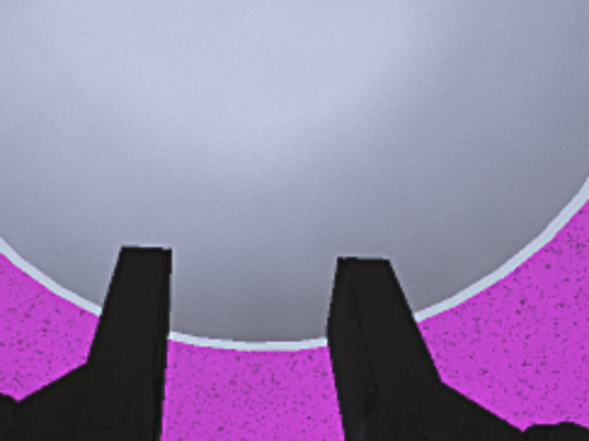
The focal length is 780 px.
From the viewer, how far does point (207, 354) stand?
10.84 inches

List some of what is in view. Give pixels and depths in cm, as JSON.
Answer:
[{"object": "bowl", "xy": [277, 8], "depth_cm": 19.6}]

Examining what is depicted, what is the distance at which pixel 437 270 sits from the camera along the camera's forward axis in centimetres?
20.9

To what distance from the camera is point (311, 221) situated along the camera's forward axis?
0.222 metres

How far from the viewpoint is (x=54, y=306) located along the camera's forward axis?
0.848ft
